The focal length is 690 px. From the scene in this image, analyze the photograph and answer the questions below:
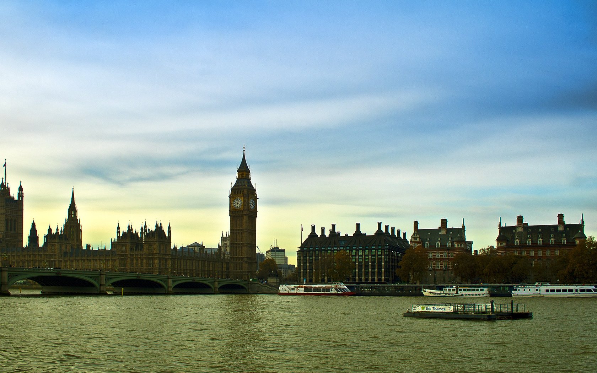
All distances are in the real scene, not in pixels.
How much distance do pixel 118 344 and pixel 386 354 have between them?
15.9 metres

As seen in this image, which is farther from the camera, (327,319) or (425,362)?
(327,319)

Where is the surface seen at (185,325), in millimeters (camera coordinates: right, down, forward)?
(-8815, 10897, 53844)

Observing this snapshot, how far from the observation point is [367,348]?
40.4 metres

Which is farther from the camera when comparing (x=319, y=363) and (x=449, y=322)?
(x=449, y=322)

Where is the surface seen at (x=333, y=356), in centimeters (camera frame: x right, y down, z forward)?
(192, 922, 3744)

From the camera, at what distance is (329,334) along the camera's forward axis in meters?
48.3

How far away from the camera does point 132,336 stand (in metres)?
45.2

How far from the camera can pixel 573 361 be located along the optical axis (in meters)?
36.2

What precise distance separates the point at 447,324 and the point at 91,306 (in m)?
41.8

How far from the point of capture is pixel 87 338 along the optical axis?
43.9 meters

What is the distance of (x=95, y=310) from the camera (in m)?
69.5

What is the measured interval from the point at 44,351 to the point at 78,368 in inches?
251

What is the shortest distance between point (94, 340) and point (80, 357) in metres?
7.33

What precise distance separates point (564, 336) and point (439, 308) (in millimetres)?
15359

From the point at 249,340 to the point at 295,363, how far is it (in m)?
9.98

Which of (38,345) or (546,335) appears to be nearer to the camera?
(38,345)

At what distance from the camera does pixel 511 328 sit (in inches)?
2012

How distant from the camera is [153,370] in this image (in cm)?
3241

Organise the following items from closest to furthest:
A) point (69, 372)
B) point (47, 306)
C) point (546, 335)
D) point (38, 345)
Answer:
point (69, 372) < point (38, 345) < point (546, 335) < point (47, 306)

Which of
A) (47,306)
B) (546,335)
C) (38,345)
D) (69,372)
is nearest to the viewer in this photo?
(69,372)

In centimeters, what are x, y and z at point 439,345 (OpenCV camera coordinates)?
(847, 958, 4153)

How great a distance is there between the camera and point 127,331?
1912 inches
